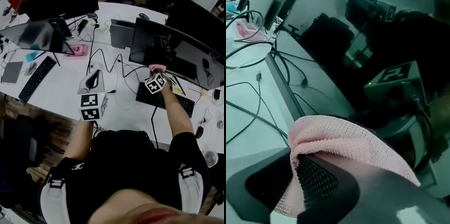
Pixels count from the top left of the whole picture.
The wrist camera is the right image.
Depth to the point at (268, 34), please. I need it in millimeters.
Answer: 434 millimeters.
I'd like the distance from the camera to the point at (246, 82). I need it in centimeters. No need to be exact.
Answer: 20 centimeters.
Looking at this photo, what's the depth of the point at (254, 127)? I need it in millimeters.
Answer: 168 millimeters.
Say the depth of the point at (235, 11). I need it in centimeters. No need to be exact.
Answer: 30 centimeters.
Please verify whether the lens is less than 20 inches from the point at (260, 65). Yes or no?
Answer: Yes.
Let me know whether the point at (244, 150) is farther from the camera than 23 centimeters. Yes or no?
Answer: No.
